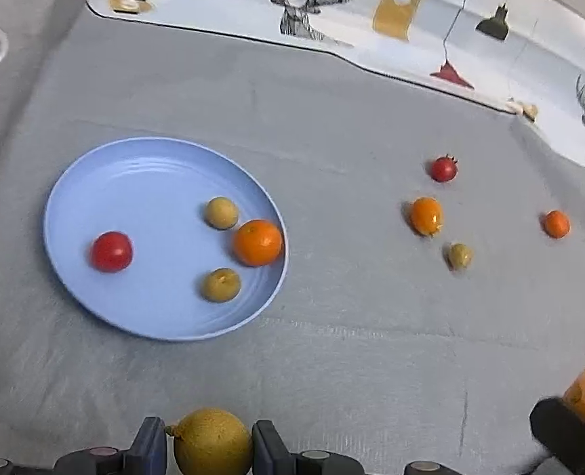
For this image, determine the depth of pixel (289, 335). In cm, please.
39.5
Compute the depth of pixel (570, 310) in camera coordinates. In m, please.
0.552
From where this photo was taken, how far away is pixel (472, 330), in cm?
47.1
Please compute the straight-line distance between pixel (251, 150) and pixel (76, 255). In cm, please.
21.6
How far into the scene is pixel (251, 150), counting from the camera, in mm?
501
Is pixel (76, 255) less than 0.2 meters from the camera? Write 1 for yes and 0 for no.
0
